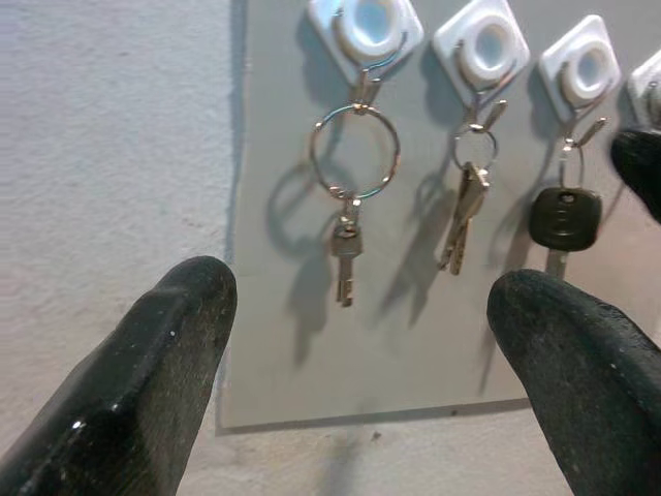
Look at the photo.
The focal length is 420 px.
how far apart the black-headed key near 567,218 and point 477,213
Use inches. 1.8 in.
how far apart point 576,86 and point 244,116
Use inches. 6.6 in.
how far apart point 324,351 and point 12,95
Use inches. 6.8 in.
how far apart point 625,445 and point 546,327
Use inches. 0.9 in.
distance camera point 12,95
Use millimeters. 153 mm.
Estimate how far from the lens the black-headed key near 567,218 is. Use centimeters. 21.7 cm.
